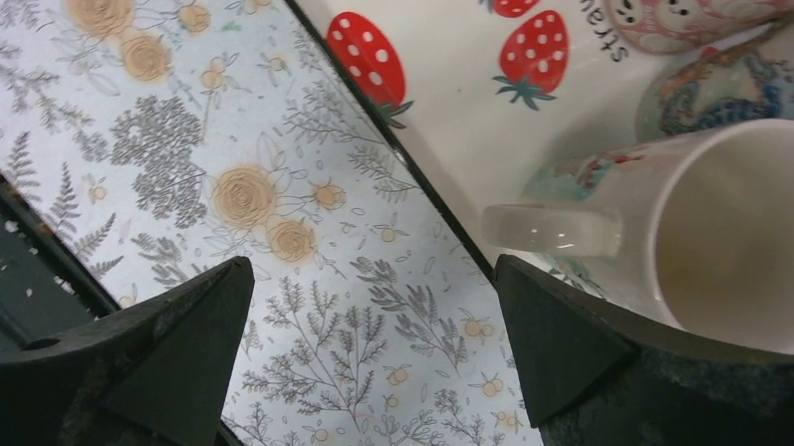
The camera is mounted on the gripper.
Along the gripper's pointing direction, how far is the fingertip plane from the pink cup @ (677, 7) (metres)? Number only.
0.153
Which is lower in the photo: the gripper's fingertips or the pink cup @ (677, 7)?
the gripper's fingertips
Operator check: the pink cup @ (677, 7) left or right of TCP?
right
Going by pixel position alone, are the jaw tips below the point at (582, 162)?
yes
